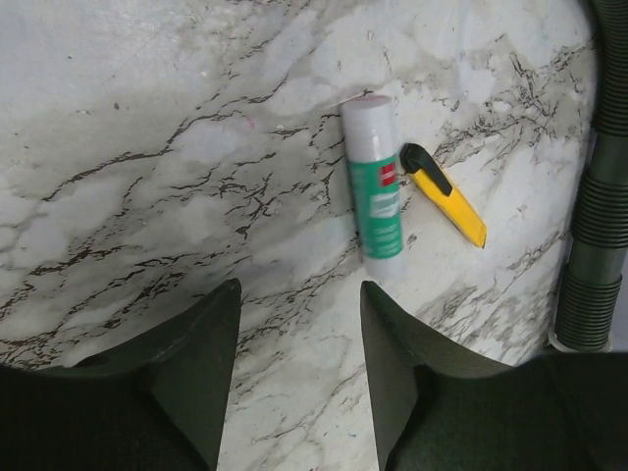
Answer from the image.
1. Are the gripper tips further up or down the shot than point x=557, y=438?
The gripper tips are further up in the shot.
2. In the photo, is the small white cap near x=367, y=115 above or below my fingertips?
The small white cap near x=367, y=115 appears above the fingertips in the photo.
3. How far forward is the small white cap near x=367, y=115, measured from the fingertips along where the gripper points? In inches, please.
Around 2.0 inches forward.
